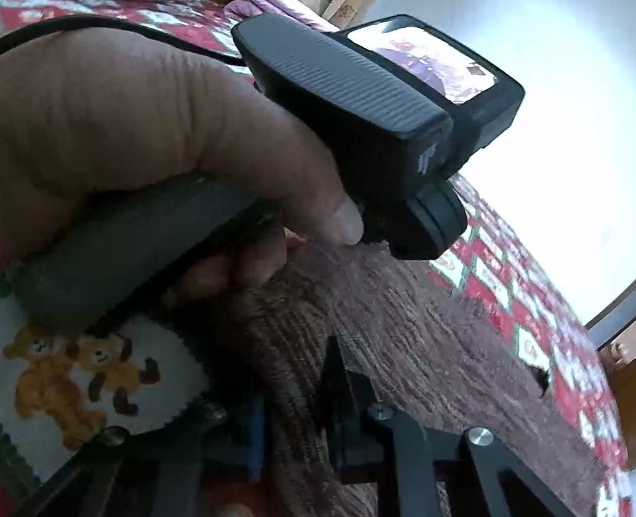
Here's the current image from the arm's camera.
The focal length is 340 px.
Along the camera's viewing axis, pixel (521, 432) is 20 centimeters out.
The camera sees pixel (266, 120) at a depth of 7 centimeters.
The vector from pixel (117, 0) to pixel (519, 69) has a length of 206 centimeters.
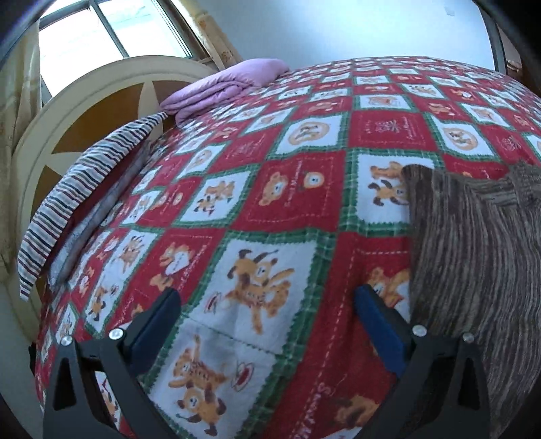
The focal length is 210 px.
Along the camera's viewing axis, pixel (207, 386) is 9 centimeters out.
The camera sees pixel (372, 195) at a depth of 13 centimeters.
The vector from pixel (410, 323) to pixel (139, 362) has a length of 12 centimeters.
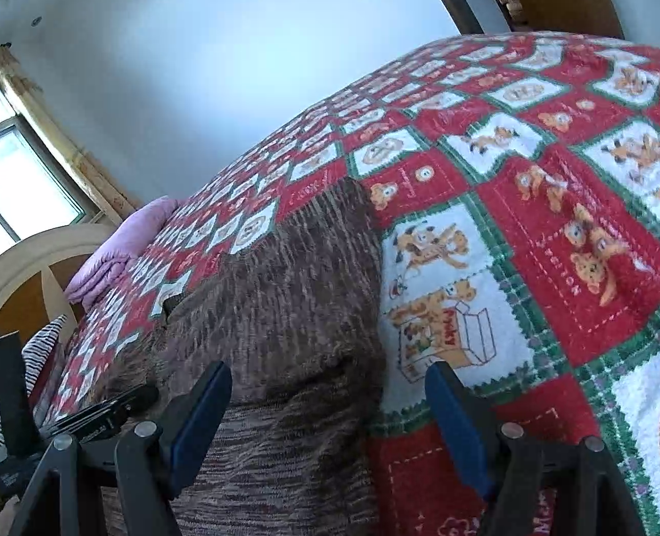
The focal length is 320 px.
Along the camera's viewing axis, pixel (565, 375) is 9 centimeters out.
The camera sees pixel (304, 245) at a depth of 24 centimeters.
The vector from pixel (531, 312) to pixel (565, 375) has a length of 3 centimeters.
